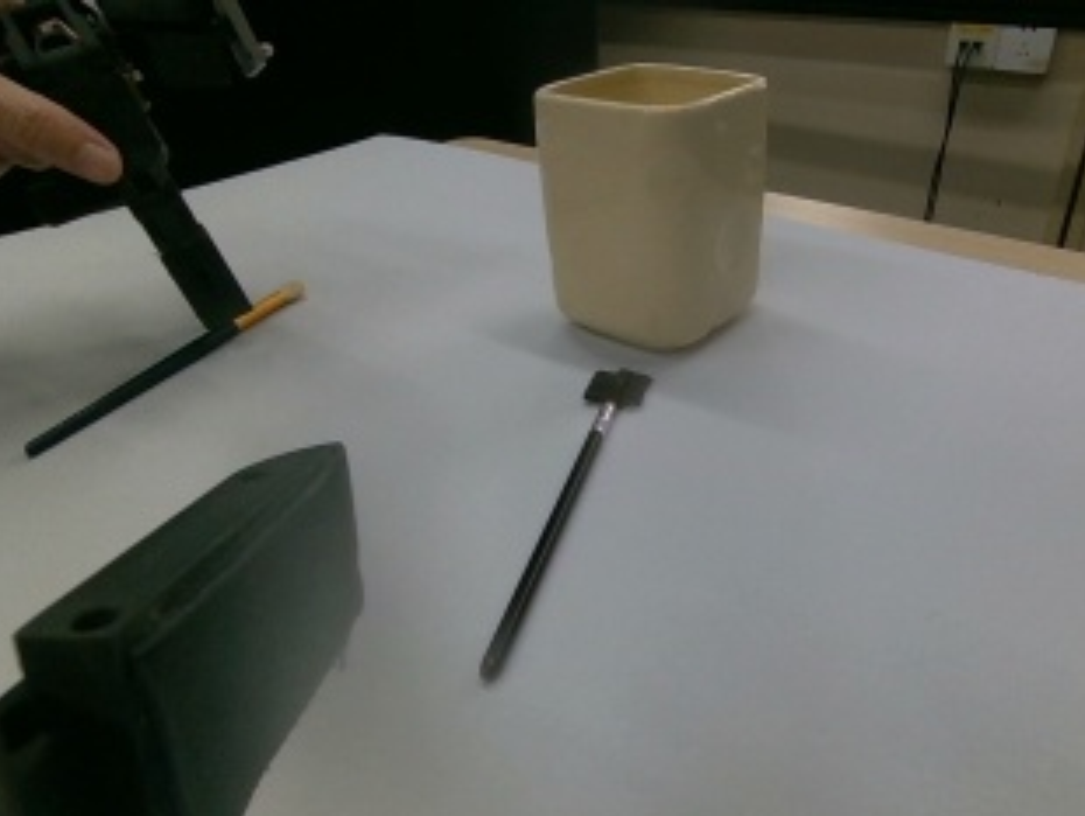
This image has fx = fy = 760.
<question>Please estimate the real-world length of the cup at (652,201), taking its longest visible dimension. (Unit: inches)</question>
<answer>I'd guess 5 inches.</answer>
<question>Across, is the cup at (652,201) bigger than 2 inches?</question>
<answer>Yes</answer>
<question>Along the viewing direction, how far away is the black brush at (554,527), in inches?</question>
<answer>That's 10 inches.</answer>
<question>Q: distance between the black brush at (554,527) and the cup at (652,201), in inches?</question>
<answer>I'd say 5 inches.</answer>
